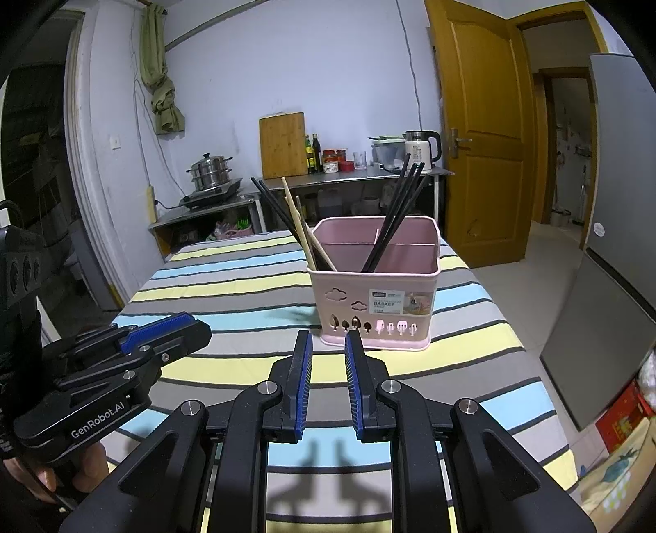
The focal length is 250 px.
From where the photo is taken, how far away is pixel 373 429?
0.212 feet

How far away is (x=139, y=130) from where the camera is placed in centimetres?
106.8

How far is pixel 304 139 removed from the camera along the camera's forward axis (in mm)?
1465

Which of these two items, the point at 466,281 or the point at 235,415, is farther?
the point at 466,281

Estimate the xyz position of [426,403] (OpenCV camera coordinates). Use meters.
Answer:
(0.034, 0.043, 0.072)

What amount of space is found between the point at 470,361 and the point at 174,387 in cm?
38.7

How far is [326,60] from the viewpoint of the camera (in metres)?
1.24

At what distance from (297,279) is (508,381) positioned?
38.5 centimetres

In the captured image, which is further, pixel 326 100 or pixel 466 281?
pixel 326 100

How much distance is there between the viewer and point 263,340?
0.34 meters

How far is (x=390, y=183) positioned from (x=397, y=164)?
128 mm

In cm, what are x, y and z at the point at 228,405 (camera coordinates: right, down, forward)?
(-3.4, 4.5, 7.3)

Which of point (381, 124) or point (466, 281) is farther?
point (381, 124)

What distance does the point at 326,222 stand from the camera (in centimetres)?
33.7

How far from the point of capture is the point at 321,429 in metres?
0.22

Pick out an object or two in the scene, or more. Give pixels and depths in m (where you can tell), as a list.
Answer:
- steel counter (349,174)
- striped tablecloth (230,283): 0.496 m
- pink utensil basket (375,304): 0.276 m

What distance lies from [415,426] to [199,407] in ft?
0.22

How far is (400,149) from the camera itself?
4.418 feet
